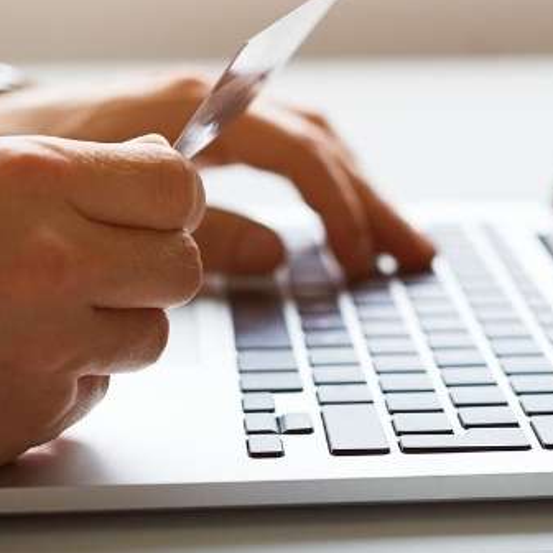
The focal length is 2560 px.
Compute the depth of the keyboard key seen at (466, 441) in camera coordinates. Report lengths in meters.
0.637 meters

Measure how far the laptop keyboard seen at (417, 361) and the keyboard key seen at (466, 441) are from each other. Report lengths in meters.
0.059 meters

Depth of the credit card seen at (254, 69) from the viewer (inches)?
27.0 inches

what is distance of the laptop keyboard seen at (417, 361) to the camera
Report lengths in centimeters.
69.3 centimeters

